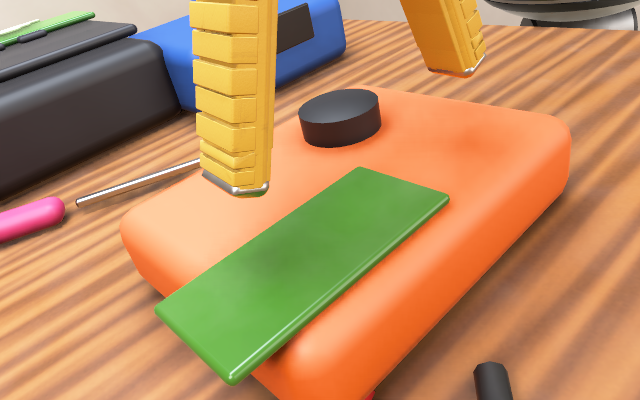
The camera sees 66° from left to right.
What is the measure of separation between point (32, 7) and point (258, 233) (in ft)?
4.930

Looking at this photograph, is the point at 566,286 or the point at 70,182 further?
the point at 70,182

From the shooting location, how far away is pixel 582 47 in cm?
50.0

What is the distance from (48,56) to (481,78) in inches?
17.28

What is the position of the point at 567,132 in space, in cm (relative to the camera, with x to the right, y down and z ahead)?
(14.0, -3.8, 27.9)

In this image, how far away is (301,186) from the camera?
0.273m

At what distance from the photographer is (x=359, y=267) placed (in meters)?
0.200

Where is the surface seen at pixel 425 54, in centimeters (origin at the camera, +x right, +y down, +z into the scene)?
(5.6, -7.8, 26.4)

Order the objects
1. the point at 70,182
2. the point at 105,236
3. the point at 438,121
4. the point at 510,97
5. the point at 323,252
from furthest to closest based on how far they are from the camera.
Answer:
the point at 70,182 → the point at 510,97 → the point at 105,236 → the point at 438,121 → the point at 323,252

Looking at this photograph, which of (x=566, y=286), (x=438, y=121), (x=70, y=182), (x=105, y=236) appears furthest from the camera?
(x=70, y=182)

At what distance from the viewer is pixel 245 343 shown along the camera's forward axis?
0.178 metres

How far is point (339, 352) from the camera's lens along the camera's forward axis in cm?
18.5

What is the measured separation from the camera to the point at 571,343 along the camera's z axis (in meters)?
0.220

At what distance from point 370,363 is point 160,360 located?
12.3 cm

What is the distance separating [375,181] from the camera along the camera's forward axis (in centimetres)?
25.2

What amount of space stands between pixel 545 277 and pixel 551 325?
32mm

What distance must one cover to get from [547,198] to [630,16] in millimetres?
592

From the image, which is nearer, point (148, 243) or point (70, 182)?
point (148, 243)

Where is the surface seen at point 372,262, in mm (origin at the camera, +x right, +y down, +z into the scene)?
(22, 26, 203)

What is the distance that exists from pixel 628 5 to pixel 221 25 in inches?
25.56

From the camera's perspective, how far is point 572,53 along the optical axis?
0.492m

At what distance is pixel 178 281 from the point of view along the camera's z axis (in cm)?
24.1

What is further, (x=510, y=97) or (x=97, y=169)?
(x=97, y=169)
